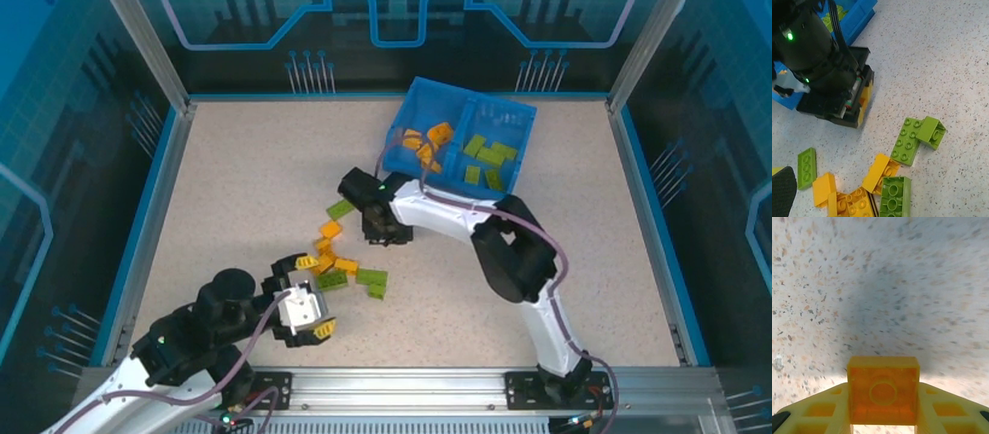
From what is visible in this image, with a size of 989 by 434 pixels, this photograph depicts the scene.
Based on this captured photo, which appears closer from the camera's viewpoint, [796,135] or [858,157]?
[858,157]

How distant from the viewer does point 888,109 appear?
0.36m

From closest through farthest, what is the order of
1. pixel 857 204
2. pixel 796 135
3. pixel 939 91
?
pixel 857 204
pixel 939 91
pixel 796 135

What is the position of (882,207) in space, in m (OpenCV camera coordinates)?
(0.002, 0.118, 0.265)

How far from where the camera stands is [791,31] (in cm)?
18.2

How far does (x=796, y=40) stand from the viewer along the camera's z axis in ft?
0.62

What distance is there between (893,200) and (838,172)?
119 mm

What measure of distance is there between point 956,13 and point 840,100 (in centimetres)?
27.2

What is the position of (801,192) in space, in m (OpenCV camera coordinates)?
(-0.129, 0.137, 0.373)

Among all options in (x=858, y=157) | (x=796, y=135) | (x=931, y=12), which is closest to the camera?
(x=858, y=157)

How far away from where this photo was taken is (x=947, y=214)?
0.798ft

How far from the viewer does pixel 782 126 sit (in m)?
0.49

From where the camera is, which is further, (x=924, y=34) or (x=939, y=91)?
(x=924, y=34)

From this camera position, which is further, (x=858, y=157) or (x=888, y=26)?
(x=888, y=26)

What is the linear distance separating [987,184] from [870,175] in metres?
0.14

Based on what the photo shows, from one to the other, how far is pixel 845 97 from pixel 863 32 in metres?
0.29

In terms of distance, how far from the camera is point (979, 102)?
11.04 inches

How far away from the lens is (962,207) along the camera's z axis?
0.24m

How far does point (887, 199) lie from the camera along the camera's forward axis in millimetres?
272

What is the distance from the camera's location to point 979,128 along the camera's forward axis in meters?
0.27

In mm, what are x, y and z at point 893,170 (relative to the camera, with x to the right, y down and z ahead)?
(17, 82, 296)

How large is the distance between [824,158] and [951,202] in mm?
223

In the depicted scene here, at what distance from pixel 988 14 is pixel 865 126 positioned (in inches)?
10.77
